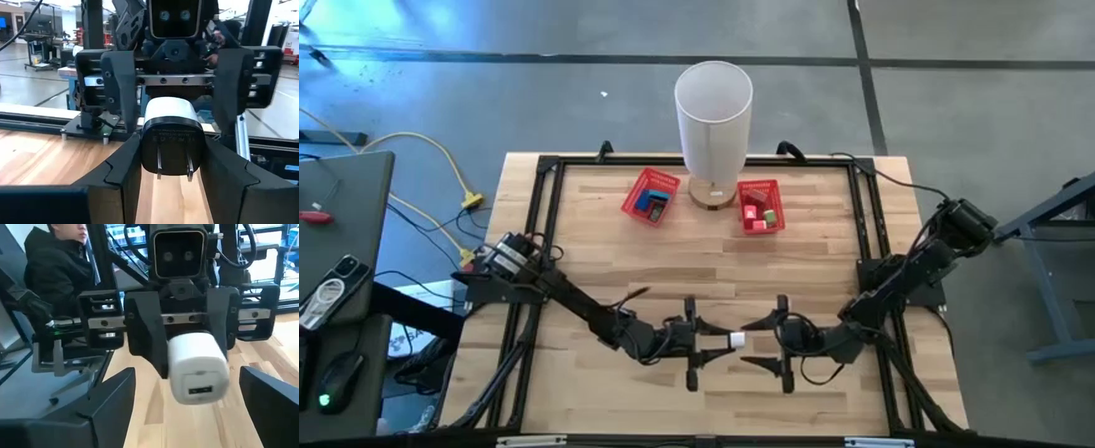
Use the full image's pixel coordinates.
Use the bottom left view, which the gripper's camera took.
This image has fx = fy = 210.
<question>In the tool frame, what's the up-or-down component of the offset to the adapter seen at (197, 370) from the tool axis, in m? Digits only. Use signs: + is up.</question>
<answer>0.006</answer>
